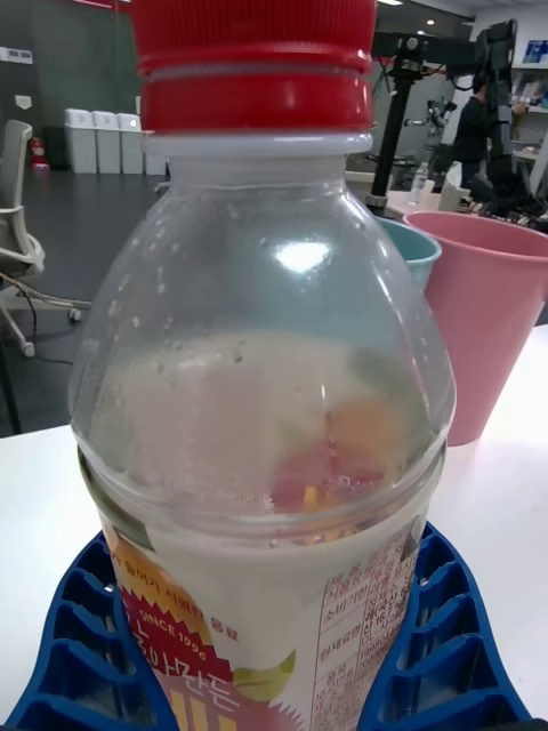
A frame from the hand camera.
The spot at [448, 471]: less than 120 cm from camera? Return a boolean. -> true
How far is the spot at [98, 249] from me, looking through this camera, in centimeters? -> 328.6 cm
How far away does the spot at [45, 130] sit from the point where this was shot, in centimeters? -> 533.9 cm
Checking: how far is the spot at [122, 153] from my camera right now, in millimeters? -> 5730 mm
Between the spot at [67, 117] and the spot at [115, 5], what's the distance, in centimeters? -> 137.6 cm
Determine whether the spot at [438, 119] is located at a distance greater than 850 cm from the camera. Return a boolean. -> false
